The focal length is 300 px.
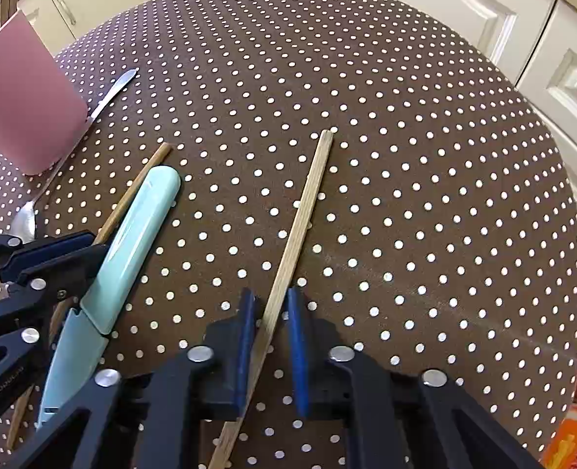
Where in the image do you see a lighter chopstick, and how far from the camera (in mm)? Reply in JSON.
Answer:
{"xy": [303, 213], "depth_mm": 137}

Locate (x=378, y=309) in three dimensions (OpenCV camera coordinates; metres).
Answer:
(0.039, 0.032, 0.123)

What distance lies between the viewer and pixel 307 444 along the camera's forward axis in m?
0.10

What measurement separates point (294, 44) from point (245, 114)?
7.7 centimetres

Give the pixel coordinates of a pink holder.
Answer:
[14,110]

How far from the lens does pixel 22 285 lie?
7.4 centimetres

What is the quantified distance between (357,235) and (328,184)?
2.9 cm

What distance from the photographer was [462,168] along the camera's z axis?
0.468ft

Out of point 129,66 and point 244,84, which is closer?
point 244,84

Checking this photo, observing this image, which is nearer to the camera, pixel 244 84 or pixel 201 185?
pixel 201 185

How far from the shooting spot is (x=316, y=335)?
0.09 meters

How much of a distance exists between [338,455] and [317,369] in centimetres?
6.0

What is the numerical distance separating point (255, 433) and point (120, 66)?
0.28 m

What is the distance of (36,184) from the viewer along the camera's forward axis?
0.531 feet

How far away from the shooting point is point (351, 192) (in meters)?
0.14

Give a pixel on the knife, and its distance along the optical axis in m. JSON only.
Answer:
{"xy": [132, 237], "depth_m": 0.134}

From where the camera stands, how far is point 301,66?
17.6 cm

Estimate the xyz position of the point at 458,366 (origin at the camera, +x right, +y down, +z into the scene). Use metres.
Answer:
(0.076, 0.059, 0.110)

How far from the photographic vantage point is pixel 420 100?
0.16 m

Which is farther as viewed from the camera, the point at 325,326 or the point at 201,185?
the point at 201,185
